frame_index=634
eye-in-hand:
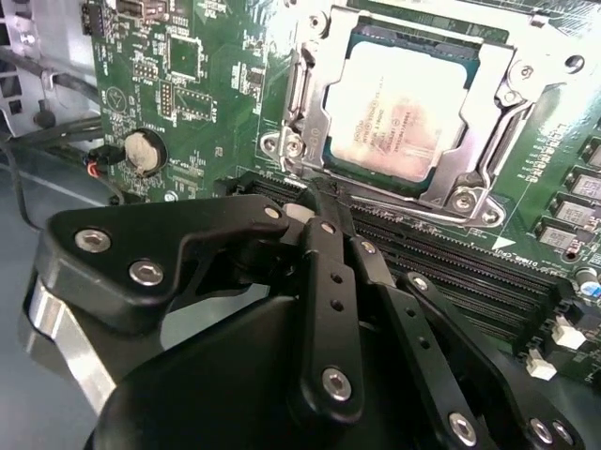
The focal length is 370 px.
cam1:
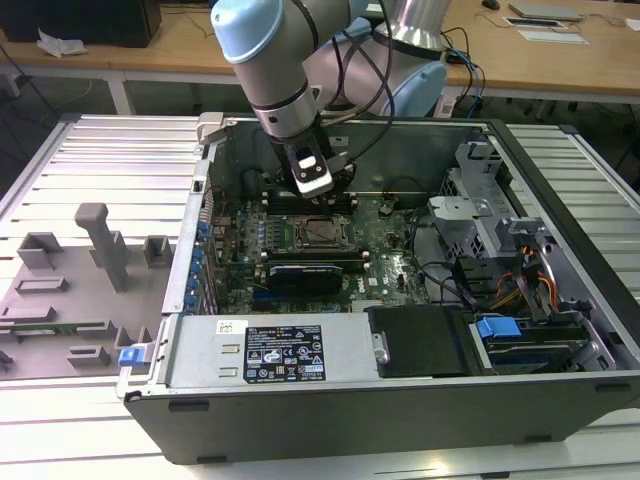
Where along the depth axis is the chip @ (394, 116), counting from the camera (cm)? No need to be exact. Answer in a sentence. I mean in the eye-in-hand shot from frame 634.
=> Along the camera's viewing axis, the chip @ (394, 116) is 13 cm out.
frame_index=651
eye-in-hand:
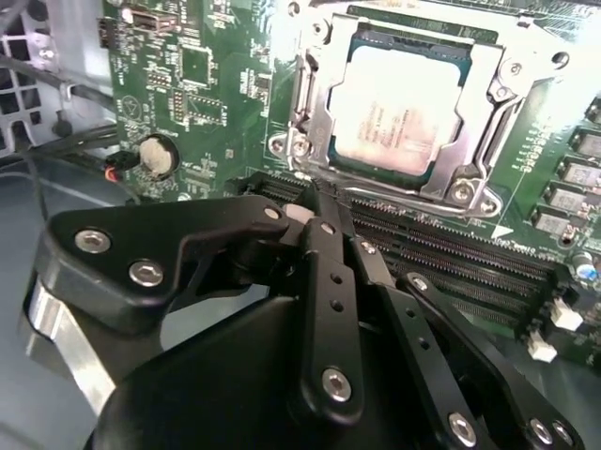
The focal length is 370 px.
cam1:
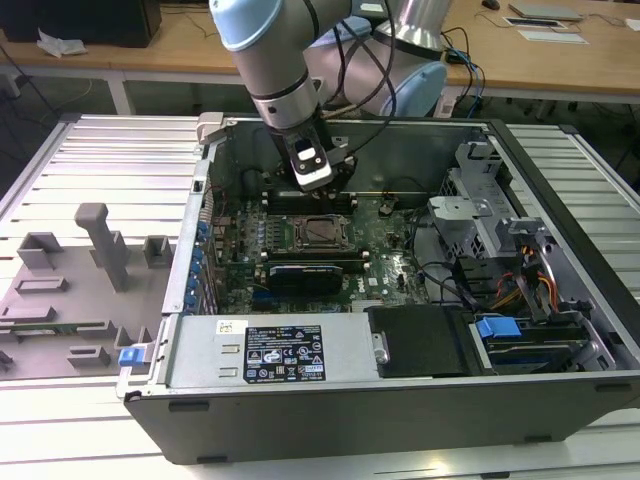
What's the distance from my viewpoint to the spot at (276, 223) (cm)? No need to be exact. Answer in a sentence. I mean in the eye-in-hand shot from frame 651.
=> From where the picture was taken, the spot at (276, 223) is about 11 cm away.
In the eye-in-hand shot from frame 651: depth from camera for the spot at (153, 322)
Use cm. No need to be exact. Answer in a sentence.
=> Looking through the camera, the spot at (153, 322) is about 7 cm away.
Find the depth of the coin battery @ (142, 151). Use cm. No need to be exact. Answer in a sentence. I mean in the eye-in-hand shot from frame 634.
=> Relative to the camera, the coin battery @ (142, 151) sits at a depth of 18 cm.
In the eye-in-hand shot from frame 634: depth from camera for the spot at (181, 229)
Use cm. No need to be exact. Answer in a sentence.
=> From where the picture was taken, the spot at (181, 229) is about 9 cm away.
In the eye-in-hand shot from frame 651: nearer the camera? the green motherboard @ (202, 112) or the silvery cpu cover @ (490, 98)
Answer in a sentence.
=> Measured from the camera, the closer of the green motherboard @ (202, 112) and the silvery cpu cover @ (490, 98) is the silvery cpu cover.
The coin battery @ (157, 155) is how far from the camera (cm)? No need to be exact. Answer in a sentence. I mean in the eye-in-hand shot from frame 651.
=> In camera coordinates, the coin battery @ (157, 155) has a depth of 19 cm.
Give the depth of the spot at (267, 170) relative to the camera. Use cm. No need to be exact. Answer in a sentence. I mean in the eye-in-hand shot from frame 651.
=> The distance from the camera to the spot at (267, 170) comes out to 18 cm.
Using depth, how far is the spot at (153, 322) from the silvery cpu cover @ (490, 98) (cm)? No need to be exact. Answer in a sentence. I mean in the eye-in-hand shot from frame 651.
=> Between the spot at (153, 322) and the silvery cpu cover @ (490, 98), the distance is 13 cm.
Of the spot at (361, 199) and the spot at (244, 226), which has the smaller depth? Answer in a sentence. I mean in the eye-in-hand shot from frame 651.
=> Between the spot at (361, 199) and the spot at (244, 226), the lens is nearest to the spot at (244, 226).
